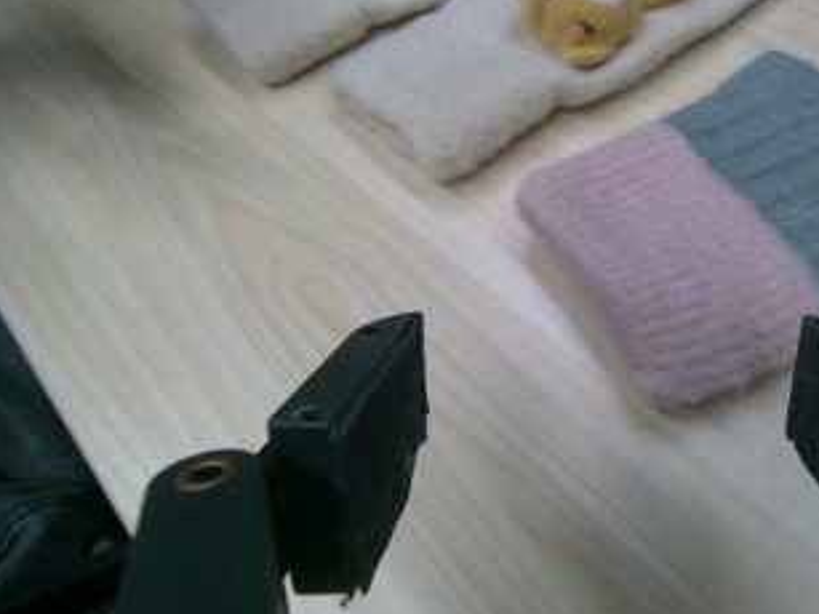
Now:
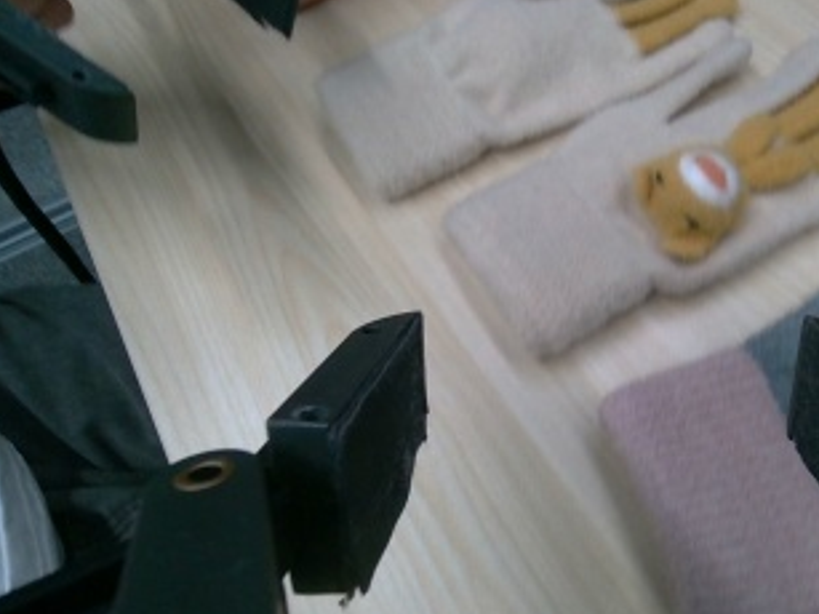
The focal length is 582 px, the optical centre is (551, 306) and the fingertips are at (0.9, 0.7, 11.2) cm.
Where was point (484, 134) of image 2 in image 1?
[364, 5]
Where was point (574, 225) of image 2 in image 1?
[468, 55]
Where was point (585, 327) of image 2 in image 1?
[492, 142]
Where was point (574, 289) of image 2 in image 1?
[475, 99]
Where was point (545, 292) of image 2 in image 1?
[443, 105]
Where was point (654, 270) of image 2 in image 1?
[556, 77]
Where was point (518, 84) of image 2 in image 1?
out of view
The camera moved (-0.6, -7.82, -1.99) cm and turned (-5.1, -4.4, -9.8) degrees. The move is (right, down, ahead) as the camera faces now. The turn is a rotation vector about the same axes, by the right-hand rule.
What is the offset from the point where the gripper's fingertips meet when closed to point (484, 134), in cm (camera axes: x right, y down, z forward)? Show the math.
Match in image 1: (364, 5)
Lens distortion: small
Without the rotation = (364, 5) rotated by (5.1, 4.4, 9.8) degrees = (463, -83)
Shift in y = -83 − 134 = -217 px
Pixels from centre = -83 − 306 = -389 px
Depth = (focal length × move down − pixels from centre × move ahead) ÷ shift = (582 × (-7.82) − (-389) × (-1.99)) ÷ (-217) = (-4551.24 − 774.11) ÷ (-217) = -5325.35 ÷ (-217) = 24.5 cm
Right of the camera = (x − centre x) × depth ÷ focal length = (484 − 551) × 24.5 ÷ 582 = -2.8 cm
Down from the camera = (y − centre y) × depth ÷ focal length = (134 − 306) × 24.5 ÷ 582 = -7.2 cm
Offset = (right, down, depth) − fingertips = (-2.8, -7.2, 24.5) − (0.9, 0.7, 11.2) = (-3.7, -7.9, 13.3) cm
Between the fingers? no
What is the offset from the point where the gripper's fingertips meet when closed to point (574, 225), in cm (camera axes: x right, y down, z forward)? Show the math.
Match in image 1: (468, 55)
Lens distortion: small
Without the rotation = (468, 55) rotated by (5.1, 4.4, 9.8) degrees = (560, -15)
Shift in y = -15 − 225 = -240 px
Pixels from centre = -15 − 306 = -321 px
Depth = (focal length × move down − pixels from centre × move ahead) ÷ shift = (582 × (-7.82) − (-321) × (-1.99)) ÷ (-240) = (-4551.24 − 638.79) ÷ (-240) = -5190.03 ÷ (-240) = 21.6 cm
Right of the camera = (x − centre x) × depth ÷ focal length = (574 − 551) × 21.6 ÷ 582 = 0.9 cm
Down from the camera = (y − centre y) × depth ÷ focal length = (225 − 306) × 21.6 ÷ 582 = -3.0 cm
Offset = (right, down, depth) − fingertips = (0.9, -3.0, 21.6) − (0.9, 0.7, 11.2) = (0.0, -3.7, 10.4) cm
Between the fingers? no
